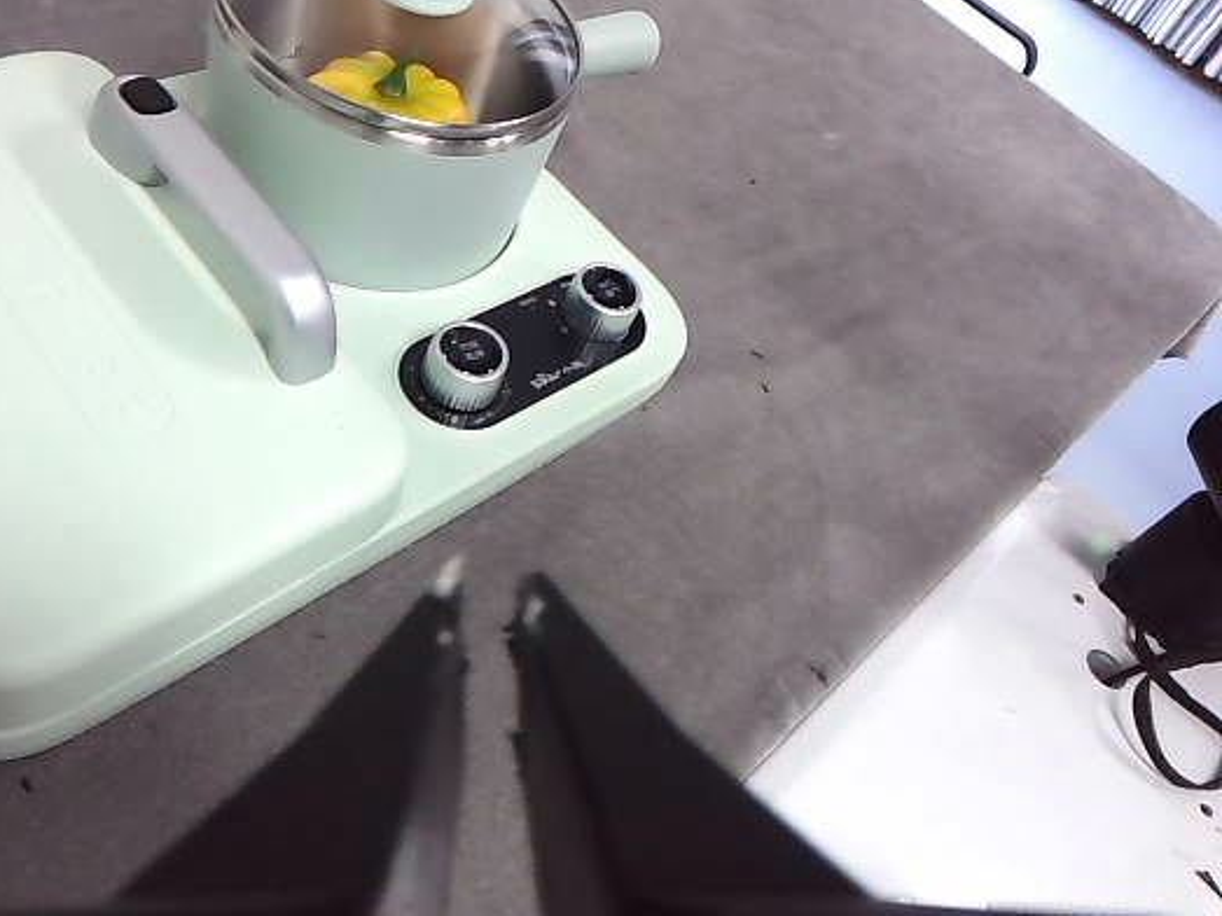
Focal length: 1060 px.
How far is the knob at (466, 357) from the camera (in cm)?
45.3
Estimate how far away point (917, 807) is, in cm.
44.3
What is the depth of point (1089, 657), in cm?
52.6
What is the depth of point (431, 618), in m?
0.11
